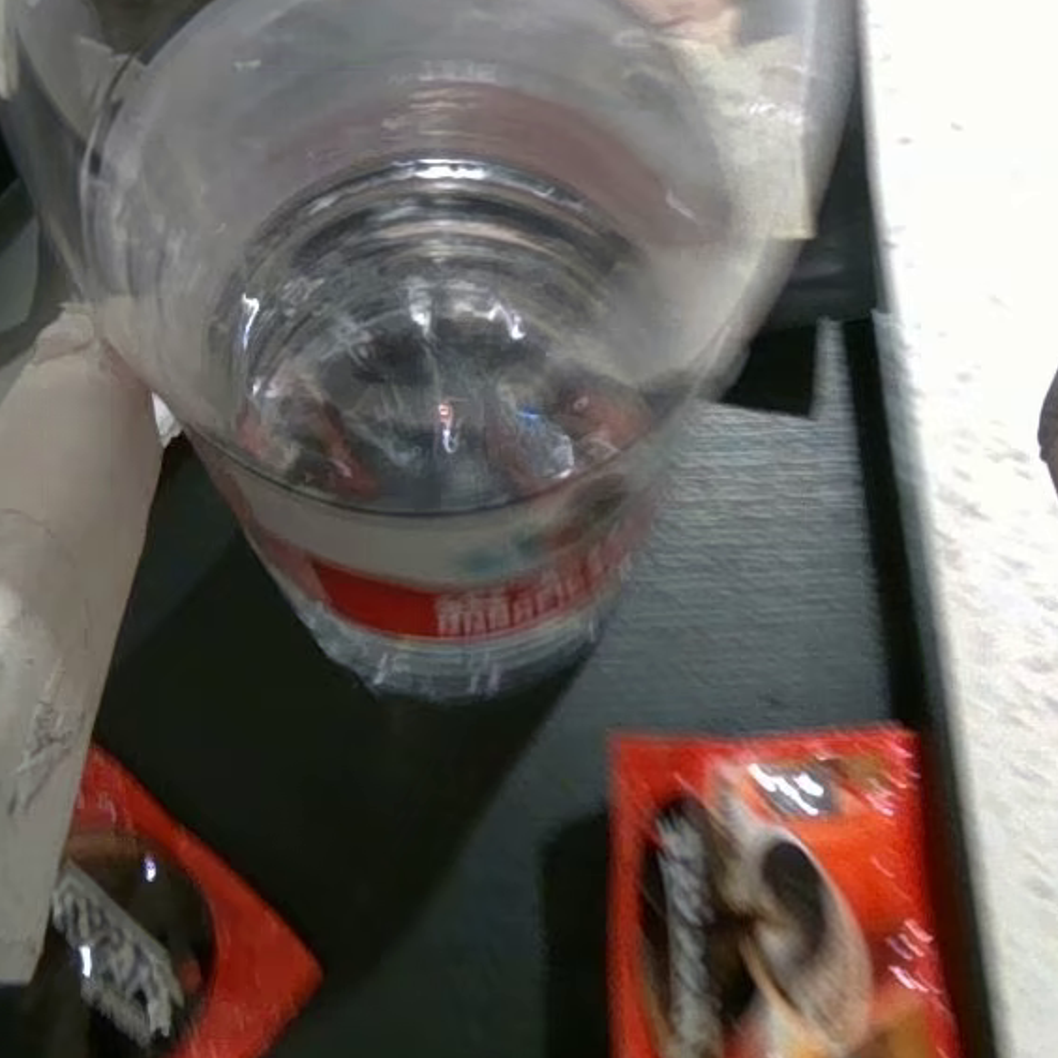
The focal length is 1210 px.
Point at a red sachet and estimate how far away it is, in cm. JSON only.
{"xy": [771, 910], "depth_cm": 20.1}
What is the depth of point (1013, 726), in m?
0.220
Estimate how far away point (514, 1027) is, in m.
0.203
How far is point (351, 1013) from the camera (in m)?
0.203
